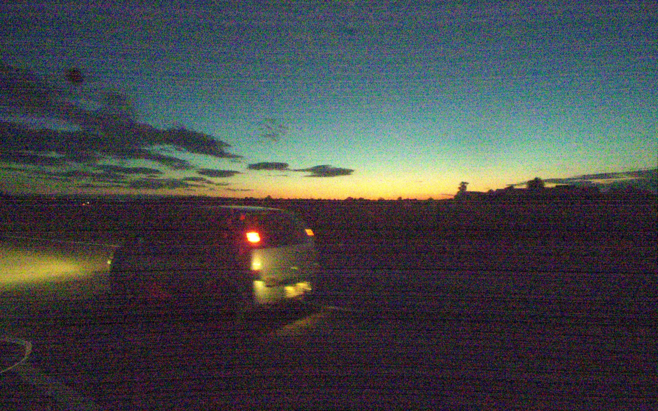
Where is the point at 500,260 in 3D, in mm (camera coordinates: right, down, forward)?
(5659, 1534, 11111)

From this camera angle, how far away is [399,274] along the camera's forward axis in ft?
28.2

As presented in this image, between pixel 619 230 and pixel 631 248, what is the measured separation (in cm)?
161

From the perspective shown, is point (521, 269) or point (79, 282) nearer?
point (79, 282)

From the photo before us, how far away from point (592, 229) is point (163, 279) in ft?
46.4

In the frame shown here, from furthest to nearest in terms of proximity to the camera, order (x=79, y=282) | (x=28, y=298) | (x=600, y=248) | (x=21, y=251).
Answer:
(x=21, y=251)
(x=600, y=248)
(x=79, y=282)
(x=28, y=298)

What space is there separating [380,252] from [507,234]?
6.56m

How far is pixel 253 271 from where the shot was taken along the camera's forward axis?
4.14 m

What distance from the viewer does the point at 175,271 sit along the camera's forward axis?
494 cm

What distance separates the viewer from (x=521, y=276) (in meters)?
8.23

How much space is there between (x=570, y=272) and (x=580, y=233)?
4686mm

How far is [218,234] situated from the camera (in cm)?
463

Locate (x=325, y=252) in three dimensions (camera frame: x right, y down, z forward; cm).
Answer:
(-5, 47, 400)

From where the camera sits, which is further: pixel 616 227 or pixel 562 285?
pixel 616 227

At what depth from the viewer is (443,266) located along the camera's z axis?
9.84 metres

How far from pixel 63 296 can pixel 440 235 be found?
13.3m

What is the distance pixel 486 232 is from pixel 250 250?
14.9m

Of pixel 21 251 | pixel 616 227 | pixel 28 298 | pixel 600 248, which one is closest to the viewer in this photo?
pixel 28 298

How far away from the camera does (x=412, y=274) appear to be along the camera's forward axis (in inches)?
335

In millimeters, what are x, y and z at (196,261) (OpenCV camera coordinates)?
(-1852, 671, 4692)

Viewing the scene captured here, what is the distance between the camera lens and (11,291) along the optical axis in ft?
21.8

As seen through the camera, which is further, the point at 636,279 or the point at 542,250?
the point at 542,250

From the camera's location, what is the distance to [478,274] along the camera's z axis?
27.9ft
